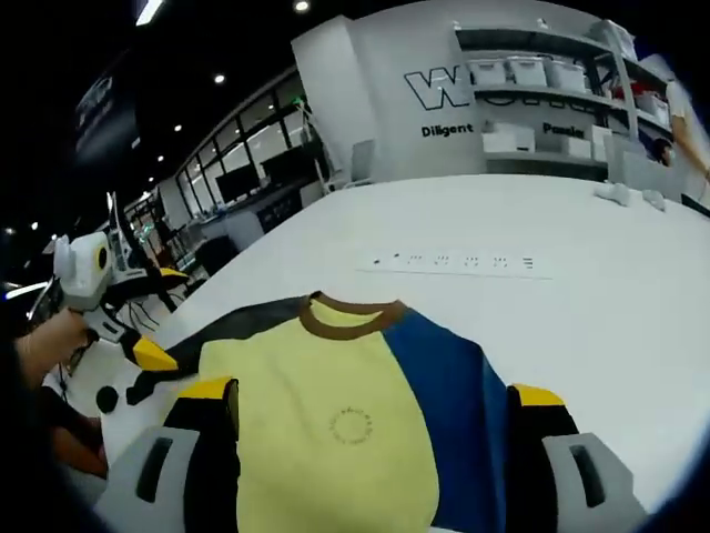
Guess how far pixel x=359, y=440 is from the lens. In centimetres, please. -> 15 centimetres
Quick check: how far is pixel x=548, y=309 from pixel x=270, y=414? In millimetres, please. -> 305 millimetres
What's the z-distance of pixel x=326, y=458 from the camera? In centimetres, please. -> 14 centimetres
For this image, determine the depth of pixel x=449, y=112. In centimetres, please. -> 179 centimetres
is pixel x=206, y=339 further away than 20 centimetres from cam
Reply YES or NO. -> YES
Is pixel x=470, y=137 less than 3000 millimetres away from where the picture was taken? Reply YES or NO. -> YES
